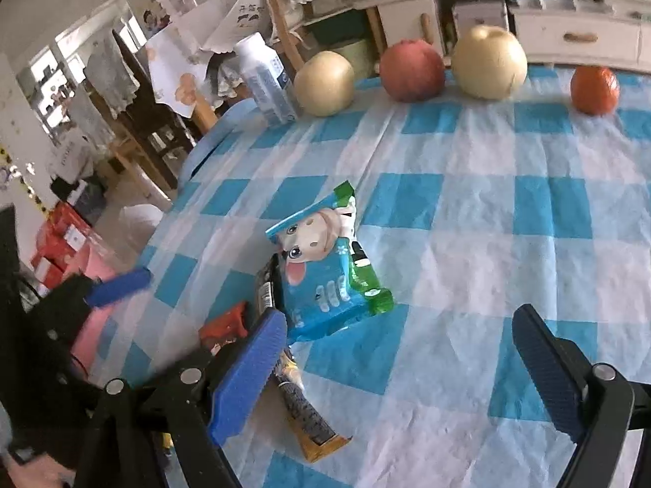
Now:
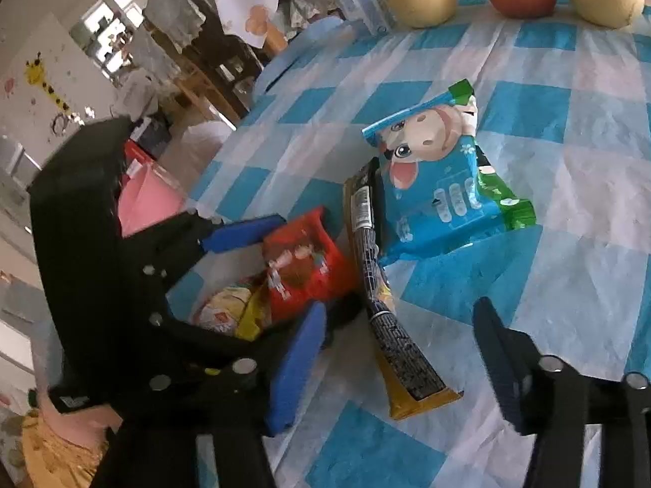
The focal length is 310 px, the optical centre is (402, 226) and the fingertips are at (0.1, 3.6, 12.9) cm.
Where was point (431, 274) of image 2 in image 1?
[325, 349]
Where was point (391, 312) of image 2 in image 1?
[292, 382]
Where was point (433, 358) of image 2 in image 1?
[328, 413]
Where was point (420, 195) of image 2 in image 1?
[307, 291]
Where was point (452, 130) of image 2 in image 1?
[332, 232]
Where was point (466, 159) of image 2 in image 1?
[340, 259]
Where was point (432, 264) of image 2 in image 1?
[325, 342]
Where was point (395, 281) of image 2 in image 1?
[299, 356]
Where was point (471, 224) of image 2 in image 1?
[345, 312]
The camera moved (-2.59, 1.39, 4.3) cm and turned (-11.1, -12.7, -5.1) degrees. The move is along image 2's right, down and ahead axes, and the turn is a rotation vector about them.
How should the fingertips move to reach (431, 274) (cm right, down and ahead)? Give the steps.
Same point in image 1: (325, 349)
Lens distortion: too large to triangulate
Depth by eye: about 15.0 cm
Right of the camera = (x - centre x) * depth / focal length = (431 - 402) * 15.0 / 310 = 1.4 cm
Down from the camera = (y - centre y) * depth / focal length = (274 - 226) * 15.0 / 310 = 2.3 cm
Offset = (right, down, depth) - fingertips = (1.4, 2.3, 15.0) - (0.1, 3.6, 12.9) = (1.3, -1.3, 2.1) cm
Would closing now pinch that exact spot? no
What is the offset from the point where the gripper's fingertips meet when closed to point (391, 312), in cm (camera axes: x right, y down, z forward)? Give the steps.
Same point in image 1: (292, 382)
Lens distortion: too large to triangulate
Depth by eye: about 12.2 cm
Right of the camera = (x - centre x) * depth / focal length = (391 - 402) * 12.2 / 310 = -0.4 cm
Down from the camera = (y - centre y) * depth / focal length = (312 - 226) * 12.2 / 310 = 3.4 cm
Offset = (right, down, depth) - fingertips = (-0.4, 3.4, 12.2) - (0.1, 3.6, 12.9) = (-0.5, -0.2, -0.7) cm
Would closing now pinch that exact spot? yes
